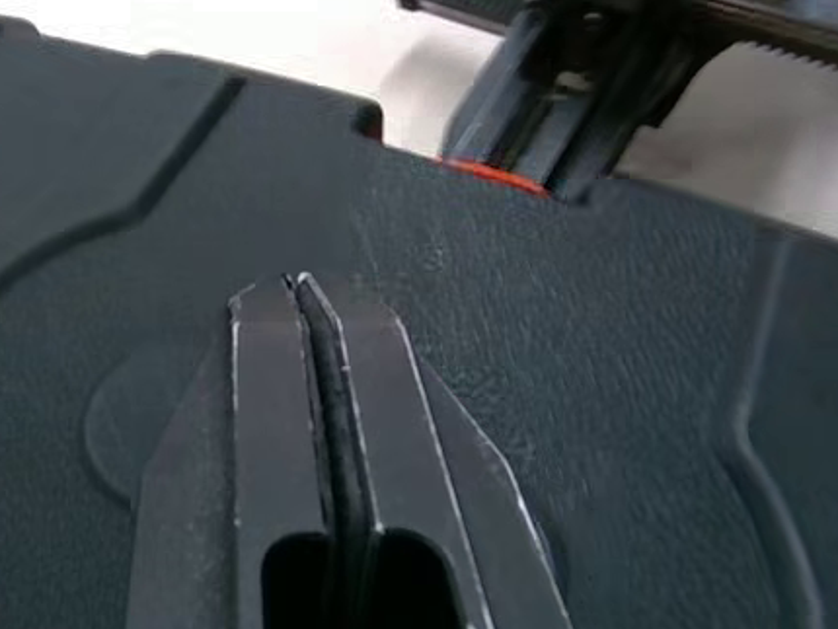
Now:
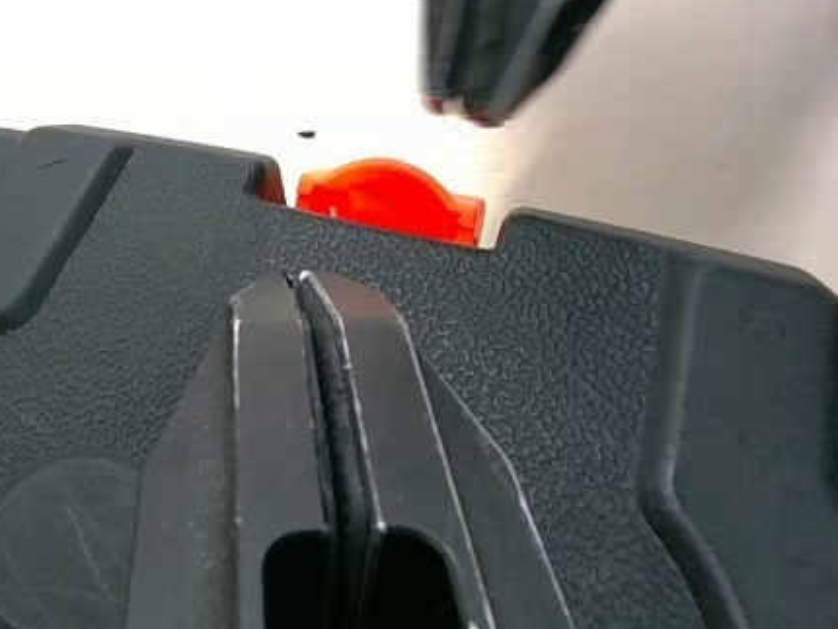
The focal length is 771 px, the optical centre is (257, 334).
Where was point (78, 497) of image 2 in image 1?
[179, 379]
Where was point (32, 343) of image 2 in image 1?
[141, 243]
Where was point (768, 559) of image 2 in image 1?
[834, 503]
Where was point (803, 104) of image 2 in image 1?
out of view
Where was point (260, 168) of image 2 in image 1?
[367, 104]
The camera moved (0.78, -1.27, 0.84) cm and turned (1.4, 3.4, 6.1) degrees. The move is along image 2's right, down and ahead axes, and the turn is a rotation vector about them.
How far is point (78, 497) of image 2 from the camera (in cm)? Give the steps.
Same point in image 1: (179, 379)
Lens distortion: small
With the camera's turn undone = (179, 379) rotated by (-1.4, -3.4, -6.1) degrees = (139, 409)
Shift in y = 409 - 497 = -88 px
Pixels from centre = 409 - 334 = 75 px
Depth = (focal length × move down - pixels from centre × move ahead) / shift = (771 × (-1.27) - 75 × 0.84) / (-88) = (-979.17 - 63) / (-88) = -1042.17 / (-88) = 11.8 cm
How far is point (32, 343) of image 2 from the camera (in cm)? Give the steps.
Same point in image 1: (141, 243)
Lens distortion: small
With the camera's turn undone = (141, 243) rotated by (-1.4, -3.4, -6.1) degrees = (86, 277)
Shift in y = 277 - 343 = -66 px
Pixels from centre = 277 - 334 = -57 px
Depth = (focal length × move down - pixels from centre × move ahead) / shift = (771 × (-1.27) - (-57) × 0.84) / (-66) = (-979.17 - (-47.88)) / (-66) = -931.29 / (-66) = 14.1 cm
